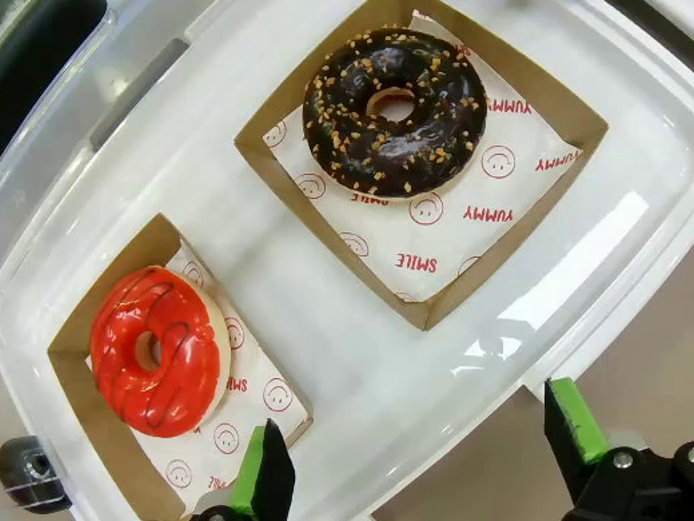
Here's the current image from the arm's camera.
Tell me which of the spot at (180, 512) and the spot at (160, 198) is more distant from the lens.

The spot at (160, 198)

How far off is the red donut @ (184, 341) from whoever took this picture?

Roughly 22.6cm

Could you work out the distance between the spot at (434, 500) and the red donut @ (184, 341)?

Roughly 14.9cm

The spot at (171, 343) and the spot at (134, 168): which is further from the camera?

The spot at (134, 168)

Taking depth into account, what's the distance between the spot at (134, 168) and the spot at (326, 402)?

Roughly 19.8cm

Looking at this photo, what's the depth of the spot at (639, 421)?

Roughly 22.0cm

